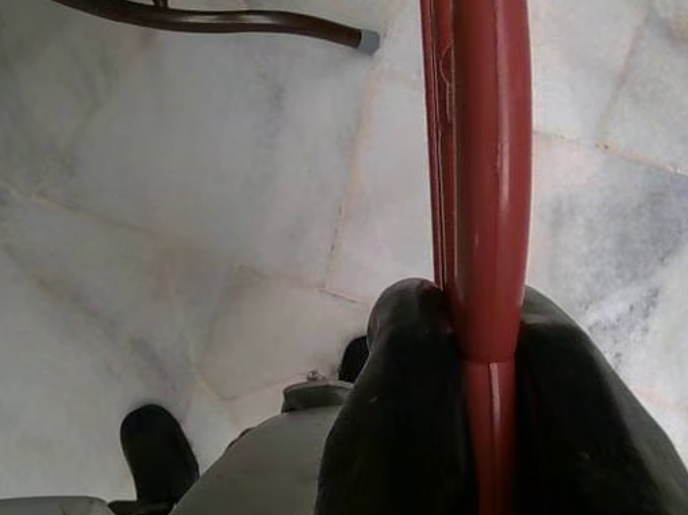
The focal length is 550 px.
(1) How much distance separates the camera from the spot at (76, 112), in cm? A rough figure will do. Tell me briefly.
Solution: Looks like 67 cm.
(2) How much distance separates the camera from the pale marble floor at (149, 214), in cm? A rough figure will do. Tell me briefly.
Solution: Looks like 65 cm.
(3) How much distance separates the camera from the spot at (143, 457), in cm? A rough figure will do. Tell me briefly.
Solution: Looks like 62 cm.
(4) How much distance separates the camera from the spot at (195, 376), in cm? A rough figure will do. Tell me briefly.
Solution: Looks like 64 cm.
